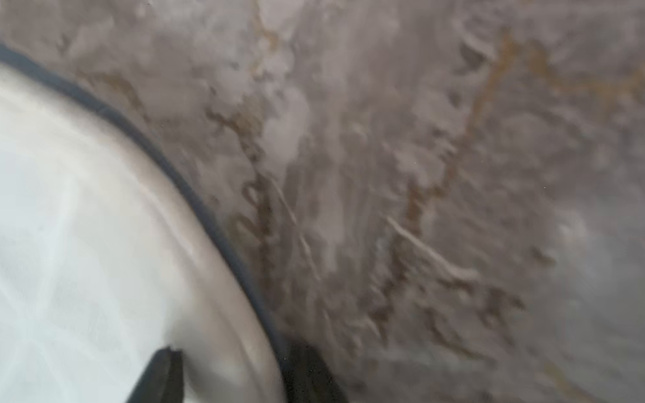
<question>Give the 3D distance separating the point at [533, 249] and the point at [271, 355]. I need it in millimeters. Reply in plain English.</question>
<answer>Straight-line distance, the point at [533, 249] to the point at [271, 355]: 52 mm.</answer>
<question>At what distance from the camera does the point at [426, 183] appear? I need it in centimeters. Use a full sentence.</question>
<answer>The point at [426, 183] sits 8.4 cm from the camera.</answer>
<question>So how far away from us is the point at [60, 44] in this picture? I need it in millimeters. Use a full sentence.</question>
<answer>The distance between the lens and the point at [60, 44] is 84 mm.</answer>
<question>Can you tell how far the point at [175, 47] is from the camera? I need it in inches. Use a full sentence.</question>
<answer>From the viewpoint of this photo, the point at [175, 47] is 3.2 in away.</answer>
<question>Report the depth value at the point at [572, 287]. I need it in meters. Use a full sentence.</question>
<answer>The depth of the point at [572, 287] is 0.087 m.</answer>
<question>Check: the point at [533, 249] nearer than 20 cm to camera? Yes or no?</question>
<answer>Yes.</answer>
